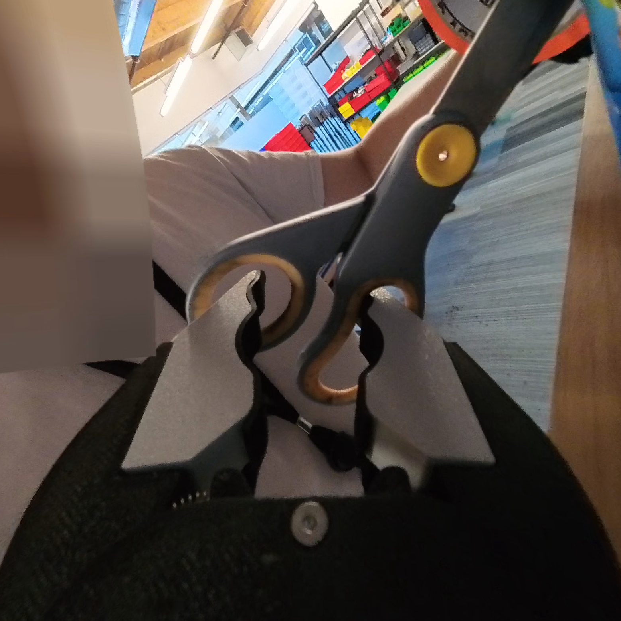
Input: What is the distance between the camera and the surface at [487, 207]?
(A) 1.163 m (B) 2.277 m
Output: (B)
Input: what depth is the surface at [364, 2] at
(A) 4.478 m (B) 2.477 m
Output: (A)
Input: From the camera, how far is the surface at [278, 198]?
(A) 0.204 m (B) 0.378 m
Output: (B)
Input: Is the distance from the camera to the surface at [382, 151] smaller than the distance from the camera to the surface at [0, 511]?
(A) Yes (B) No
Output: (B)
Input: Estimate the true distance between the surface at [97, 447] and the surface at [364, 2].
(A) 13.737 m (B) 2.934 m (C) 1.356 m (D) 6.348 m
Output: (D)
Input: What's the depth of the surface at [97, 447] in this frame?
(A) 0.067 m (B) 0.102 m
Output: (A)
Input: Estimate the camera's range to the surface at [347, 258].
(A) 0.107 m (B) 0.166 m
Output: (A)
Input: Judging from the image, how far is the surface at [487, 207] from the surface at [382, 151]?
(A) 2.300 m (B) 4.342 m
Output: (A)
